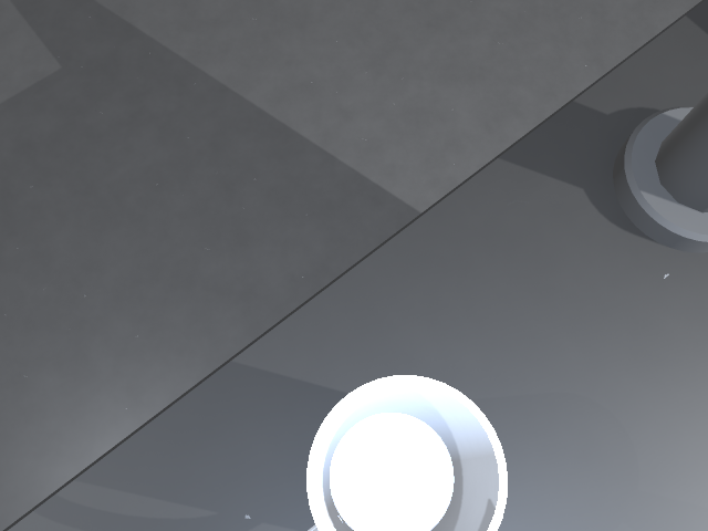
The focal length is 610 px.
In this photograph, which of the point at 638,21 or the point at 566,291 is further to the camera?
the point at 638,21

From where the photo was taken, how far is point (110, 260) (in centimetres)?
115.1

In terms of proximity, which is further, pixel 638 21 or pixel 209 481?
pixel 638 21

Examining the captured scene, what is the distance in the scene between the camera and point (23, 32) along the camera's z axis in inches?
52.01

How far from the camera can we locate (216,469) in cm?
31.8

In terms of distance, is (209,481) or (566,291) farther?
(566,291)

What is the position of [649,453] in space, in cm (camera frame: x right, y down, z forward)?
(15.7, 9.9, 31.8)

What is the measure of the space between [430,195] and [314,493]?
1.018 meters

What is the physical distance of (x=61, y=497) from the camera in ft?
1.032

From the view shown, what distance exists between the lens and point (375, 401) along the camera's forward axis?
260mm

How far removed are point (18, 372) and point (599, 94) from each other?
41.72 inches

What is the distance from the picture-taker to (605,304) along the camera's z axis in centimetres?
34.5

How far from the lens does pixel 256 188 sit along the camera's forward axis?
1.198m

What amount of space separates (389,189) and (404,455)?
91.5cm

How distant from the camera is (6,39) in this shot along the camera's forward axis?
1.316 m

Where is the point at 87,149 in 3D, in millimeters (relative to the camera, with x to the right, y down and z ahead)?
(-526, -229, 1228)

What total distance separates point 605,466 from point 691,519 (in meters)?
0.049

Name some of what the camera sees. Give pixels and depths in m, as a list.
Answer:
- mug (406, 461): 0.314 m
